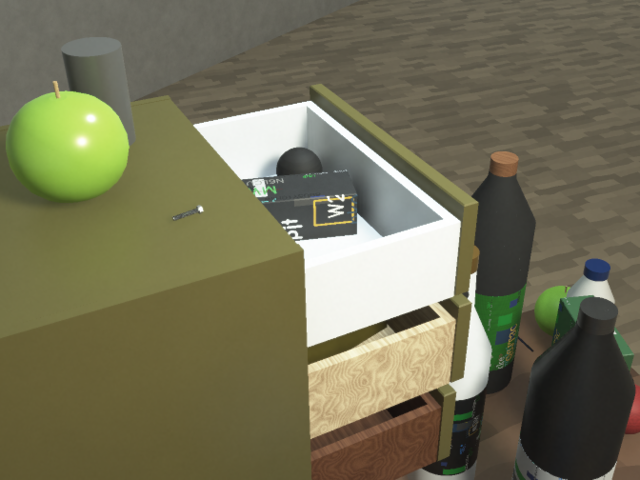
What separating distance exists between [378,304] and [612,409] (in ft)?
0.79

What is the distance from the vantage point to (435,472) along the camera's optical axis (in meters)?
0.82

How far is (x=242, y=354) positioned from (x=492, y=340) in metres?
0.52

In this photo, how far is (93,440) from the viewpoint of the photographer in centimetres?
45.8

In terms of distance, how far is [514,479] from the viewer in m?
0.73

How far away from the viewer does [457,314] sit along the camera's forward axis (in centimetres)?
57.3

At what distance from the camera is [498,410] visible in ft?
3.12

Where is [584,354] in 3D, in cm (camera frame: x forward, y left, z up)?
(62.5, -21.4, -9.3)

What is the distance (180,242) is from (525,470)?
413 millimetres

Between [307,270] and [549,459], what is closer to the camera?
[307,270]

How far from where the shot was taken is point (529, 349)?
3.429 ft

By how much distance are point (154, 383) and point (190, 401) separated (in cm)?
3.0

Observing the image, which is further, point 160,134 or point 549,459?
point 549,459

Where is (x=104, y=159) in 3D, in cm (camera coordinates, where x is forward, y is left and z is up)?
(48.0, 13.0, 4.9)

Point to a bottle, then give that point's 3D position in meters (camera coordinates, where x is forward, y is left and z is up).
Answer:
(577,402), at (0.629, -0.210, -0.133)

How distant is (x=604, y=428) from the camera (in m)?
0.63

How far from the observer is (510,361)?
3.157 feet
